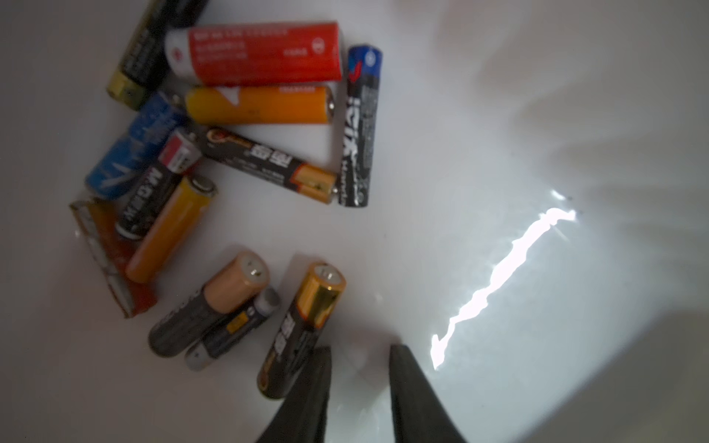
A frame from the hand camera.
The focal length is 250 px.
how much do we shift the wrist sideways to center the fingers on the black-and-gold battery seen at <300, 329>
Answer in cm.
left by 1.9 cm

The batteries seen at <264, 105> sideways from the fingers: how far? Answer in cm.
left by 2.8 cm

In the wrist cam view, is the batteries seen at <264, 105> up or down from where the gripper points, and by how much? Answer in cm.
up by 8.3 cm

State the up/down offset of the black-and-gold battery seen at <300, 329> from the gripper's pointing line in the gripper frame. Answer in cm.
up by 2.0 cm

